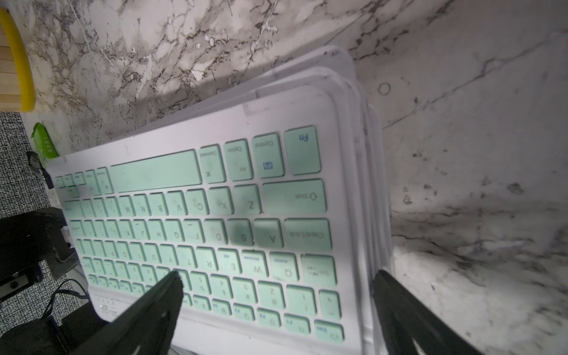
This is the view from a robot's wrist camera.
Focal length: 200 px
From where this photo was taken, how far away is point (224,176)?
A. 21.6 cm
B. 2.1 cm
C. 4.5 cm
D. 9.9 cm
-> D. 9.9 cm
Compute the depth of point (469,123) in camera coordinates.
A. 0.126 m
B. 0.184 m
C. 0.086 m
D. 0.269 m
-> C. 0.086 m
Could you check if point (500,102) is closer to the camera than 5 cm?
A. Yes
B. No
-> B. No
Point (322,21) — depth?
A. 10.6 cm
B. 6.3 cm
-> A. 10.6 cm
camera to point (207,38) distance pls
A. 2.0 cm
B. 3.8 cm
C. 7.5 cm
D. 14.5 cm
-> D. 14.5 cm
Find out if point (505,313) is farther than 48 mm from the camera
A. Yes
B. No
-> A. Yes
